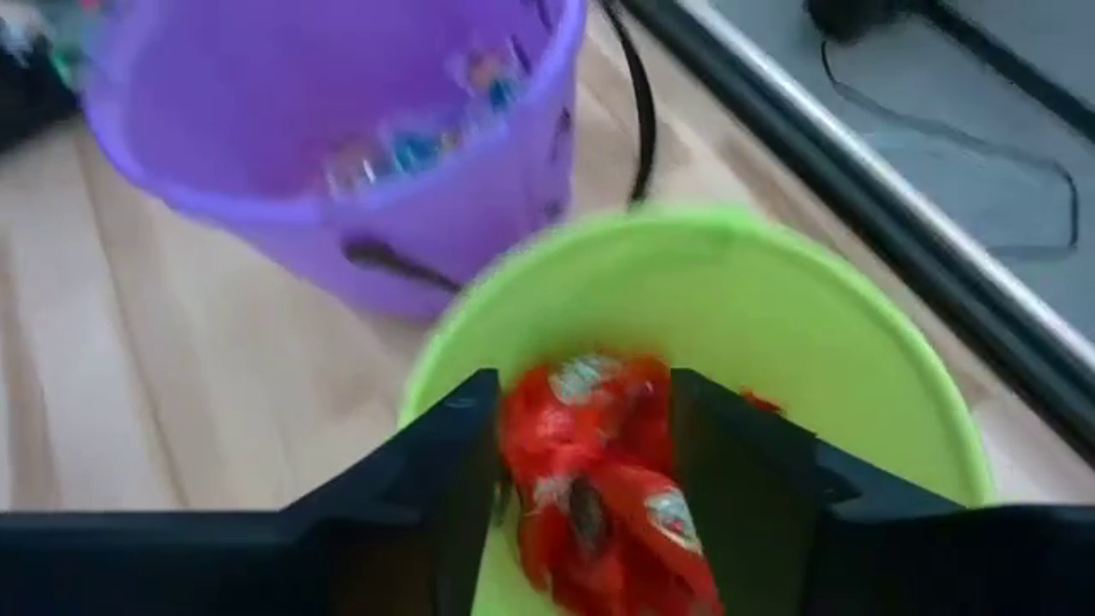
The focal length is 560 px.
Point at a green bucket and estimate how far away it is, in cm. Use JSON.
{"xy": [697, 284], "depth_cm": 19.1}
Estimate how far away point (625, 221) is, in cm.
16.7
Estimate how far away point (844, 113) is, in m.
1.27
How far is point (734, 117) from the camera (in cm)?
30.9
